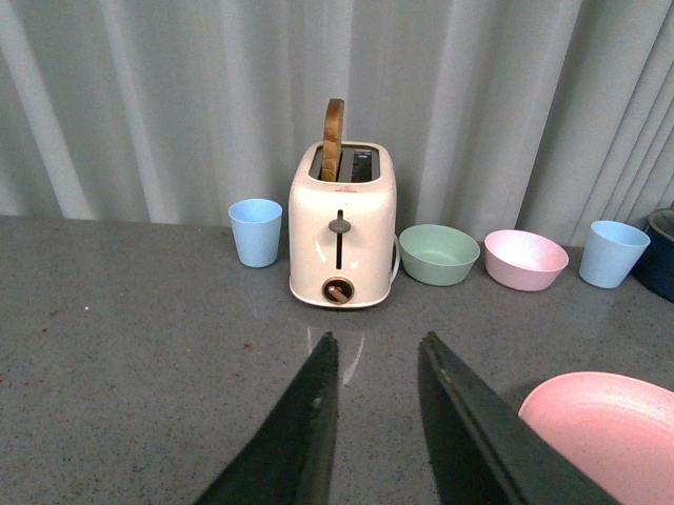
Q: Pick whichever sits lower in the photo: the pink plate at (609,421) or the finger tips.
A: In the photo, the pink plate at (609,421) appears lower than the finger tips.
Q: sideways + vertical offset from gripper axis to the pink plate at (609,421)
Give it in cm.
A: In the gripper's frame, pointing the fingers straight at the pink plate at (609,421) calls for a shift of 25.7 cm right and 27.1 cm down.
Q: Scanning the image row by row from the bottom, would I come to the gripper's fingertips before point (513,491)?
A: No.
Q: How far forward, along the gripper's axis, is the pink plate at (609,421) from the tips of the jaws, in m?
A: Along the gripper's pointing direction, the pink plate at (609,421) lies ahead of the fingertips by 0.194 m.
